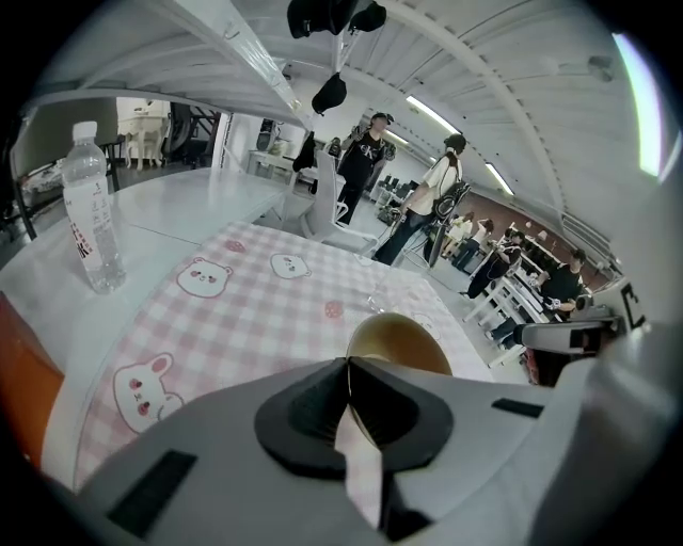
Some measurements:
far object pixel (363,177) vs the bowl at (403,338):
pixel (363,177)
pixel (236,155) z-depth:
87.0 cm
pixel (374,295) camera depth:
32.0 cm
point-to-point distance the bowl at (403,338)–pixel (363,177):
191.6 cm
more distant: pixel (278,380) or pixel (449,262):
pixel (449,262)
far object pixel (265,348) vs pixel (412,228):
pixel (412,228)
